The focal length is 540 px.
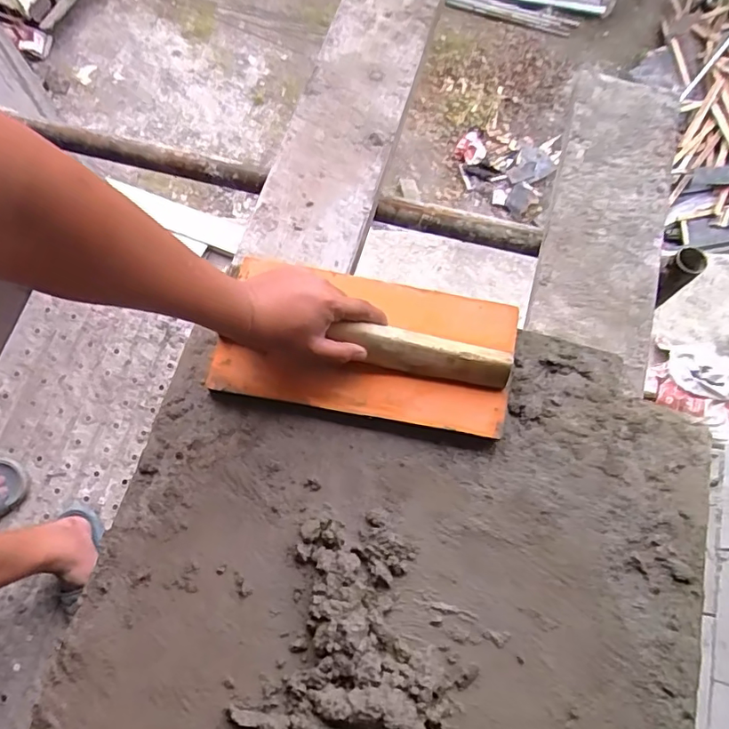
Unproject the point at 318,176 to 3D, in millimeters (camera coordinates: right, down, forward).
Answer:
(-63, -260, 742)

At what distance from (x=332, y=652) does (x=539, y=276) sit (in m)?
0.504

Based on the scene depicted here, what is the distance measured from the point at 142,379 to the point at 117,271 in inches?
31.90

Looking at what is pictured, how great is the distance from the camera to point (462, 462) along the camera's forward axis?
58.7cm

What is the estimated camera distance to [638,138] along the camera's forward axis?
2.478 ft

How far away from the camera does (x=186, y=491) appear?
57.5 cm

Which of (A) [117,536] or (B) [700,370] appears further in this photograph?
(B) [700,370]

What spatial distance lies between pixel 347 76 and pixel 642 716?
2.875 feet

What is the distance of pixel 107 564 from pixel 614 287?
67.1 centimetres

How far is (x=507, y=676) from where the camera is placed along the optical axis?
1.726 feet

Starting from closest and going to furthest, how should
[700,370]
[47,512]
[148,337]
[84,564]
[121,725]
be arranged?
[121,725], [84,564], [47,512], [148,337], [700,370]

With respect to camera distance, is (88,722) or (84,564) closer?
(88,722)

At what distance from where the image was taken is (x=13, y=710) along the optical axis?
935mm

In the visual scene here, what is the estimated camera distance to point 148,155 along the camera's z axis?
815 mm

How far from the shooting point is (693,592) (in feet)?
1.804

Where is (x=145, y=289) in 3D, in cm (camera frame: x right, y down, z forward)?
(-16.0, -5.5, 39.2)

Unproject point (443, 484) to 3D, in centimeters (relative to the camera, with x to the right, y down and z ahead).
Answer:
(8.5, 12.9, 58.1)

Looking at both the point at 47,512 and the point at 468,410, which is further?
the point at 47,512

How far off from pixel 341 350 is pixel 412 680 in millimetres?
326

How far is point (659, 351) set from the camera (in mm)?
2381

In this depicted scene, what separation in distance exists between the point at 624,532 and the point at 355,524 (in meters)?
0.285

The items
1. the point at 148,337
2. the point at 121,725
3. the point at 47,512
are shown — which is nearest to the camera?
the point at 121,725

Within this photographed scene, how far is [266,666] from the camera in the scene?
1.706ft
